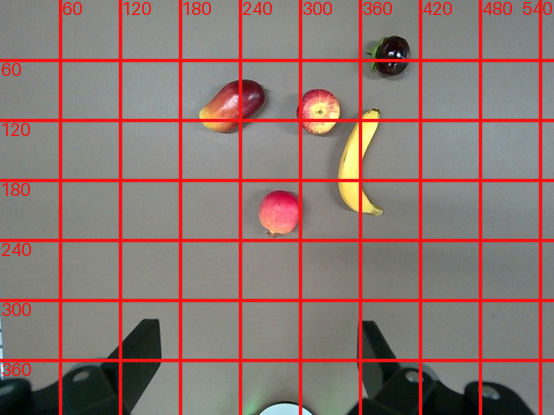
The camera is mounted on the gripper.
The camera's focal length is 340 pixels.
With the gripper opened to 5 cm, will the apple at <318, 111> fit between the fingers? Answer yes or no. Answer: no
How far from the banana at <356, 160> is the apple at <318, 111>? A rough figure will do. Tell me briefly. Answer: The distance of the apple at <318, 111> from the banana at <356, 160> is about 11 cm.
